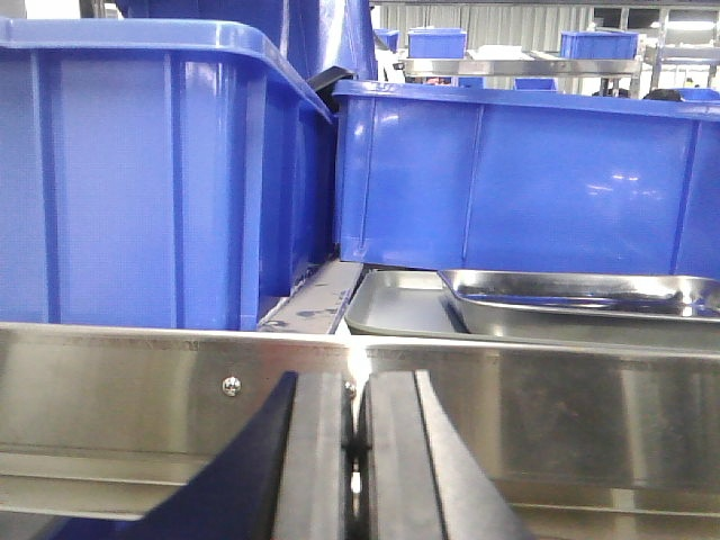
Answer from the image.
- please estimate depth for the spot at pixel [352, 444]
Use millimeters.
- 93mm
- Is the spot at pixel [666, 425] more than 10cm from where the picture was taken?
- yes
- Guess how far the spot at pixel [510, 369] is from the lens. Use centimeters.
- 25.7cm
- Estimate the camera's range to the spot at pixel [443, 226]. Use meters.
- 0.530m
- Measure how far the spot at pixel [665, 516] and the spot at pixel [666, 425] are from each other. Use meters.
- 0.045m
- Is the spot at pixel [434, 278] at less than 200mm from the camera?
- no
